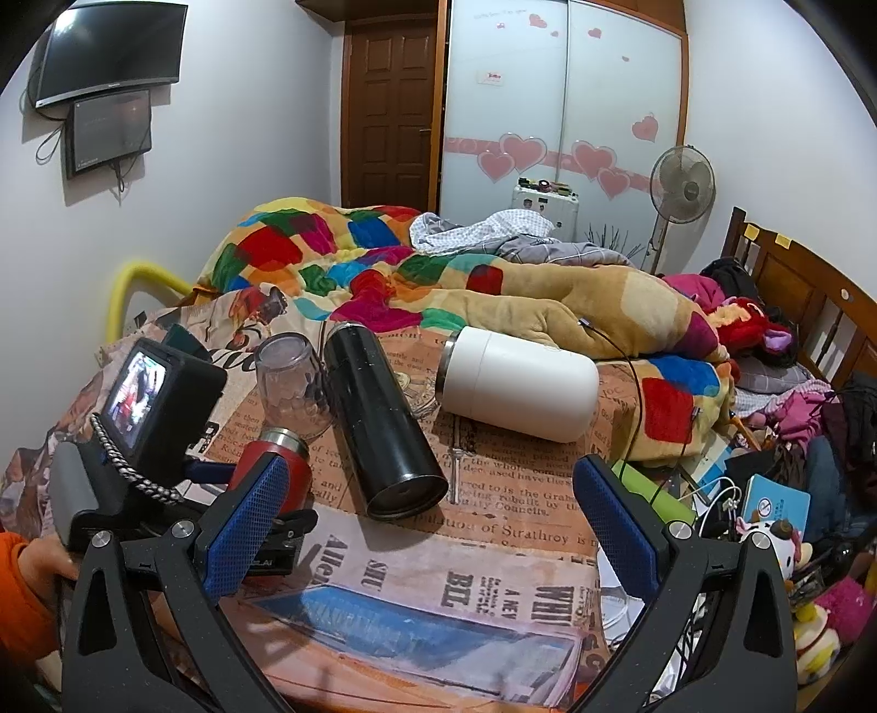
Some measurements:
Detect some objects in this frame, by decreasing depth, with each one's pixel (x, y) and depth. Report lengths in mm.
- brown wooden door: [387, 110], 2169 mm
- standing fan: [682, 188], 1134 mm
- colorful patchwork blanket: [331, 263], 856 mm
- clear glass mug: [292, 382], 276 mm
- white cylindrical container: [532, 388], 271 mm
- black cylindrical tumbler: [398, 474], 216 mm

